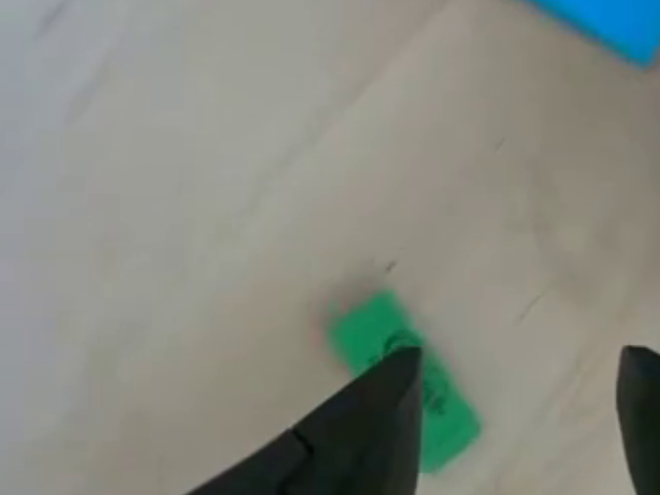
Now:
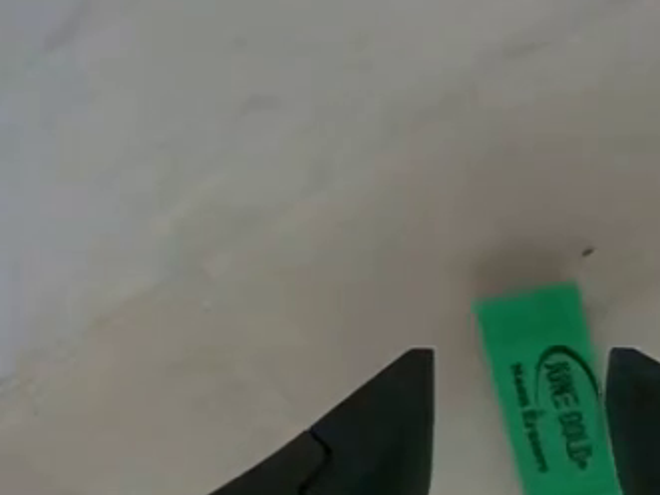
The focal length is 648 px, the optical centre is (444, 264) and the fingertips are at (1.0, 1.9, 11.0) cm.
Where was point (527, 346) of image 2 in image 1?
[372, 341]
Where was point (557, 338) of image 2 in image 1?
[391, 328]
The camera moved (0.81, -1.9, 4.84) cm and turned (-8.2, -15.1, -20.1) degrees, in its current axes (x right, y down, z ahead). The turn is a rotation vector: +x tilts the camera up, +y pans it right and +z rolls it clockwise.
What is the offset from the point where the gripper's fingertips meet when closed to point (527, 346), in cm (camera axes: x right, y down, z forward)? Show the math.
Same point in image 1: (372, 341)
Lens distortion: small
With the camera's turn undone = (372, 341) rotated by (8.2, 15.1, 20.1) degrees = (535, 250)
Parallax in y = 250 - 346 = -96 px
Pixels from centre = 250 - 264 = -14 px
Depth = (focal length * move down - pixels from centre * move ahead) / parallax = (648 * (-1.9) - (-14) * 4.84) / (-96) = (-1231.2 - (-67.76)) / (-96) = -1163.44 / (-96) = 12.1 cm
Right of the camera = (x - centre x) * depth / focal length = (527 - 444) * 12.1 / 648 = 1.5 cm
Down from the camera = (y - centre y) * depth / focal length = (346 - 264) * 12.1 / 648 = 1.5 cm
From the fingertips = (right, down, depth) - fingertips = (1.5, 1.5, 12.1) - (1.0, 1.9, 11.0) = (0.5, -0.4, 1.1) cm
Would the fingertips close on that exact spot? maybe
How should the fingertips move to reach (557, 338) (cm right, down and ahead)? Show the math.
Same point in image 1: (391, 328)
Lens distortion: small
With the camera's turn undone = (391, 328) rotated by (8.2, 15.1, 20.1) degrees = (557, 244)
Parallax in y = 244 - 338 = -94 px
Pixels from centre = 244 - 264 = -20 px
Depth = (focal length * move down - pixels from centre * move ahead) / parallax = (648 * (-1.9) - (-20) * 4.84) / (-94) = (-1231.2 - (-96.8)) / (-94) = -1134.4 / (-94) = 12.1 cm
Right of the camera = (x - centre x) * depth / focal length = (557 - 444) * 12.1 / 648 = 2.1 cm
Down from the camera = (y - centre y) * depth / focal length = (338 - 264) * 12.1 / 648 = 1.4 cm
From the fingertips = (right, down, depth) - fingertips = (2.1, 1.4, 12.1) - (1.0, 1.9, 11.0) = (1.1, -0.5, 1.1) cm
Would the fingertips close on that exact spot? maybe
